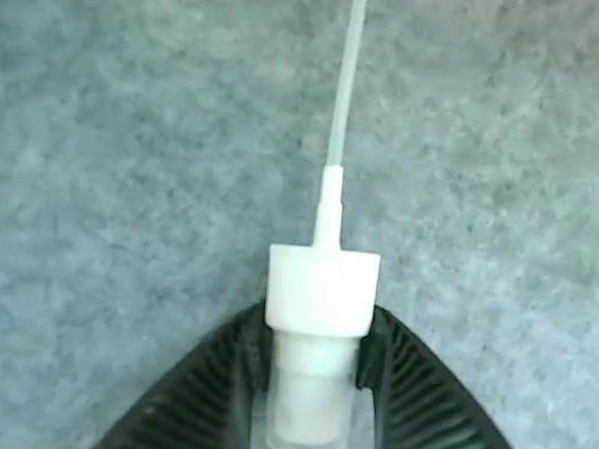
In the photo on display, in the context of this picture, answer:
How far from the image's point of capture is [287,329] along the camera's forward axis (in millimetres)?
115

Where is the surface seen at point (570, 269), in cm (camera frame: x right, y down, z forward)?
(7.8, 1.3, 14.9)

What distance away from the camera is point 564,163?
5.95 inches

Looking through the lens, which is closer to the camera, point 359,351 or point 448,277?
point 359,351

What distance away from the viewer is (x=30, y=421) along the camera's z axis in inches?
5.26

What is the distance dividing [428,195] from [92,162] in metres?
0.089

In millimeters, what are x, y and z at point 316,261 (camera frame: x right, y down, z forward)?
(4, 8, 113)

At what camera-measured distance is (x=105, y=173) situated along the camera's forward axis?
0.140m

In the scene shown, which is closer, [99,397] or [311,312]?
[311,312]

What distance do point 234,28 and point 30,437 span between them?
4.53 inches

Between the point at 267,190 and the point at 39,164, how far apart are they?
0.056 m

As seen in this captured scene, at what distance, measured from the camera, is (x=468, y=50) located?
0.150 metres

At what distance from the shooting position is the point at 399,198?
146 millimetres

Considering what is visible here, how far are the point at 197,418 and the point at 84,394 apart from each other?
0.056m

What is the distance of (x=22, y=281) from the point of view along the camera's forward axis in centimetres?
13.6

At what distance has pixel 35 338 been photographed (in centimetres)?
13.5

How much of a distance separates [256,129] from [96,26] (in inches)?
1.89

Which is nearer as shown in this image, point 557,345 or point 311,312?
point 311,312

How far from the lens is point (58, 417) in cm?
13.4

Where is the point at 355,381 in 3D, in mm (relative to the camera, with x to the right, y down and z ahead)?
(13, 36, 120)

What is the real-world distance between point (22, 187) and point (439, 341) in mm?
115
